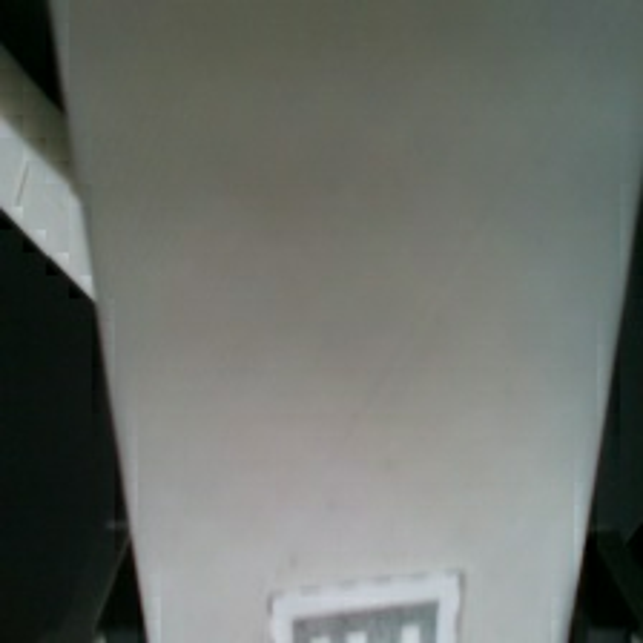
estimated depth of point [84, 383]: 24 cm
3D distance between point [12, 477] and point [84, 383]: 6 cm
depth of point [30, 575]: 27 cm
estimated depth of point [30, 165]: 18 cm
